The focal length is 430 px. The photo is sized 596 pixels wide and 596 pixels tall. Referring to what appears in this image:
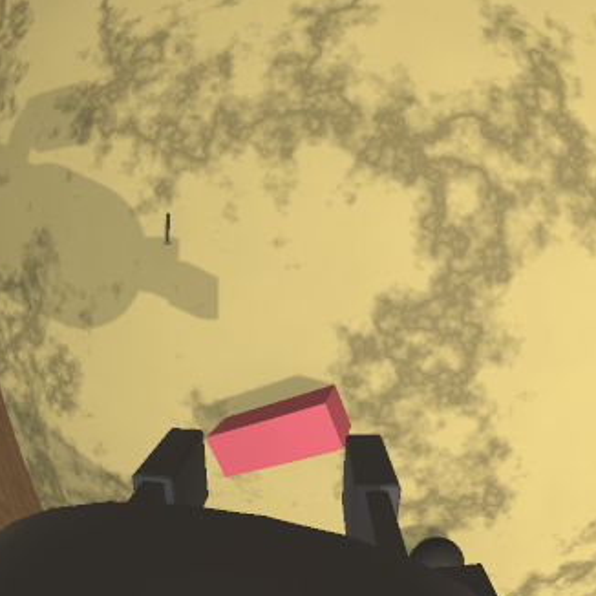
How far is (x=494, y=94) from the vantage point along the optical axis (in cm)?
21.0

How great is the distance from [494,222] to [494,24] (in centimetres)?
12.5

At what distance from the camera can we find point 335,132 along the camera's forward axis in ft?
0.77

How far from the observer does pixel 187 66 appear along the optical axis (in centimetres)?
25.2

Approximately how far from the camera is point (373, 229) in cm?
23.8

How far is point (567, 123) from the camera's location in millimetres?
200

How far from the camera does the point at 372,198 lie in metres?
0.24

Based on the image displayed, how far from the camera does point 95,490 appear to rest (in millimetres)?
325

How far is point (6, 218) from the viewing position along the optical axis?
309 mm

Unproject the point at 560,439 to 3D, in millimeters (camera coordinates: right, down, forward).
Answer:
(167, 85, 223)

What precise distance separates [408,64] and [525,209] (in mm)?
107

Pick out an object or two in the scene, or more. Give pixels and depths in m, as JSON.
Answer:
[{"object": "ball", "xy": [437, 553], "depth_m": 0.224}, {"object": "block", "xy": [280, 432], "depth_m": 0.234}]

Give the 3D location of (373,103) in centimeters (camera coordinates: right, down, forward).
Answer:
(4.3, -11.4, 22.8)

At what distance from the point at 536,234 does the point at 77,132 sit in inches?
12.60
